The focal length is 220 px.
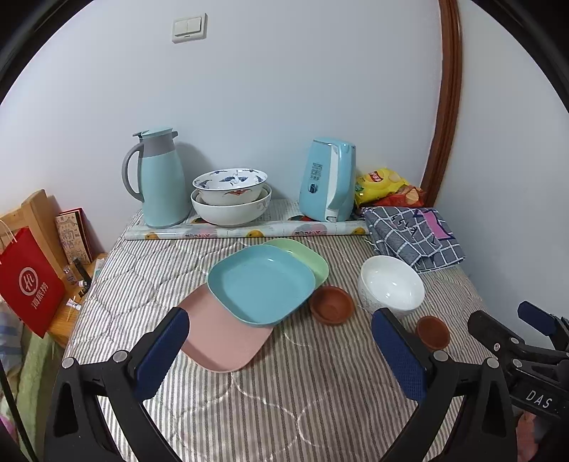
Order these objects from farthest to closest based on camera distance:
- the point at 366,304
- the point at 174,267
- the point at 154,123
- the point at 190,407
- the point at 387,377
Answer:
the point at 154,123 > the point at 174,267 > the point at 366,304 > the point at 387,377 > the point at 190,407

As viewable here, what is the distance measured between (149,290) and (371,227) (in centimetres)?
49.0

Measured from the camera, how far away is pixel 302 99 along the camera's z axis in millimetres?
482

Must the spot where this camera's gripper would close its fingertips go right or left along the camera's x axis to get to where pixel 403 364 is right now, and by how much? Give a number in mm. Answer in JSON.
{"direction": "right", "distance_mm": 51}

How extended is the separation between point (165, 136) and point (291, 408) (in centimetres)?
55.8

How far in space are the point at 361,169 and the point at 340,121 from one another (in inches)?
6.66

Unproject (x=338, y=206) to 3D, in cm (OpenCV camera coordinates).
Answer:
(13.0, -9.2, 47.9)

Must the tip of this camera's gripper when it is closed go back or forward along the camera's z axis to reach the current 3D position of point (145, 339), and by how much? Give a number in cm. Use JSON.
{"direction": "back", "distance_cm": 5.7}

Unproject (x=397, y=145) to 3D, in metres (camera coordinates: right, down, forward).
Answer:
(0.379, -0.331, 0.581)

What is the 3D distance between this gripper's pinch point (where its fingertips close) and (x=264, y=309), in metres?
0.182

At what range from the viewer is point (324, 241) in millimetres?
489

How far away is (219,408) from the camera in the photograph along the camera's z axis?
21.0 centimetres

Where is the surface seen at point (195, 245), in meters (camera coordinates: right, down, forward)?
(-0.188, -0.005, 0.454)

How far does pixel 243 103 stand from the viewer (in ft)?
1.544

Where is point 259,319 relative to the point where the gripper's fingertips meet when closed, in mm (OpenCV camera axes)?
(-30, 64, 157)

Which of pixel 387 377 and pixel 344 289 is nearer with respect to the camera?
pixel 387 377

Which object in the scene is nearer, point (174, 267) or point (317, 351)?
point (317, 351)

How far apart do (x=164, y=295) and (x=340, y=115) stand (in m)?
0.614

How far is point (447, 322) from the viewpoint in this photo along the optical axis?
0.315m

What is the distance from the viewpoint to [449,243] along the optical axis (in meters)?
0.453

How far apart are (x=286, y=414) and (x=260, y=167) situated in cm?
57.5

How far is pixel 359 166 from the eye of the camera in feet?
2.022

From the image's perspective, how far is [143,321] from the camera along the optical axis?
0.294 metres

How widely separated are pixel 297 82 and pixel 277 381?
642 millimetres

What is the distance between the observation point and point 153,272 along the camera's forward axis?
383mm

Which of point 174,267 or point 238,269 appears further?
point 174,267

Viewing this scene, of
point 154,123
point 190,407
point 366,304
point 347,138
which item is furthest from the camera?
point 347,138
